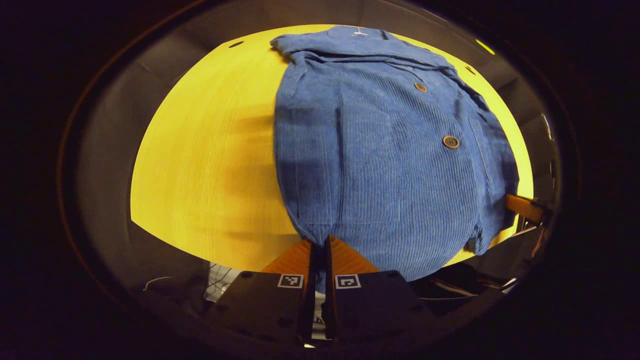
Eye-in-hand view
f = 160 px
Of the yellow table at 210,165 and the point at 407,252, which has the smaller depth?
The point at 407,252
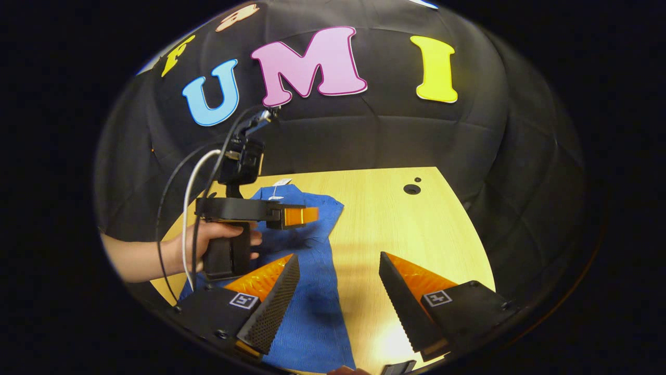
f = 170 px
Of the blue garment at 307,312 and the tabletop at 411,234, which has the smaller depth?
The blue garment
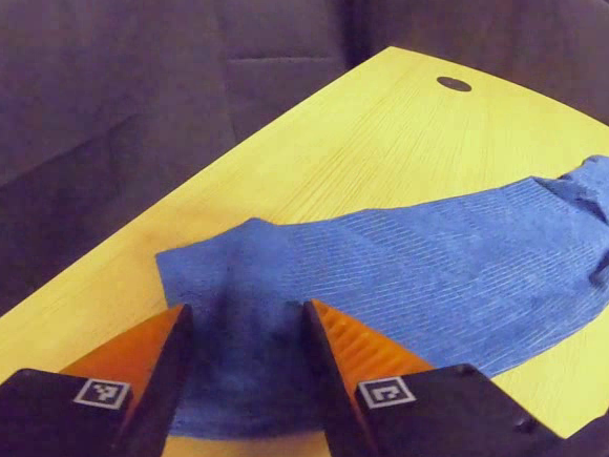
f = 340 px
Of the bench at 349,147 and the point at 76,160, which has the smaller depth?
The bench at 349,147
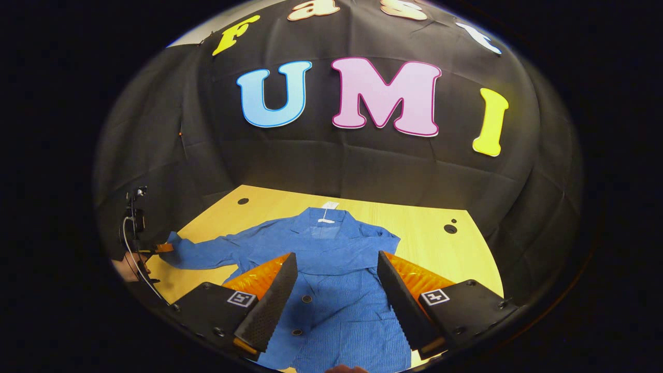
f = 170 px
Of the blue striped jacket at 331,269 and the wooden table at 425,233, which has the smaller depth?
The blue striped jacket
